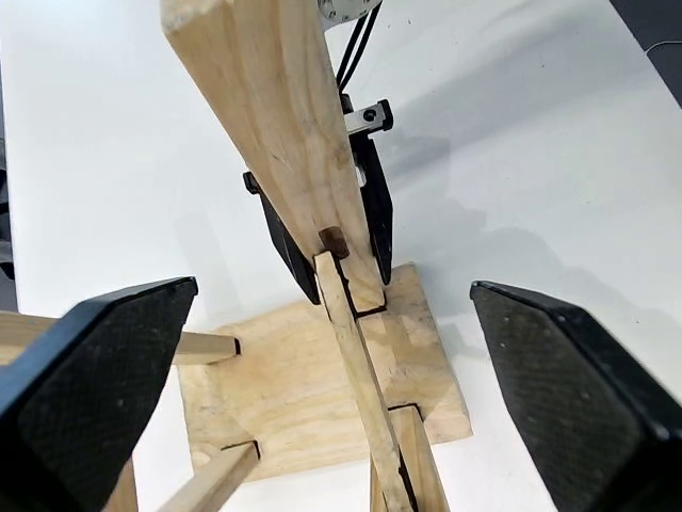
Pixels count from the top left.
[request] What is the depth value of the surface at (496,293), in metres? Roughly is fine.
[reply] Around 0.09 m.
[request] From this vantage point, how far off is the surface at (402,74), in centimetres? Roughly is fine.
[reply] That's 30 cm.
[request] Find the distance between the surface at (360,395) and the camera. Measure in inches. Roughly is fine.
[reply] Around 5 in.
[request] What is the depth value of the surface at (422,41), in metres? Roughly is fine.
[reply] 0.30 m, roughly.
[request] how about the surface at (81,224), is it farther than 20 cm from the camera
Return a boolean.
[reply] true
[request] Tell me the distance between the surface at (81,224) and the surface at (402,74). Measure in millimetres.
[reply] It comes to 387 mm.
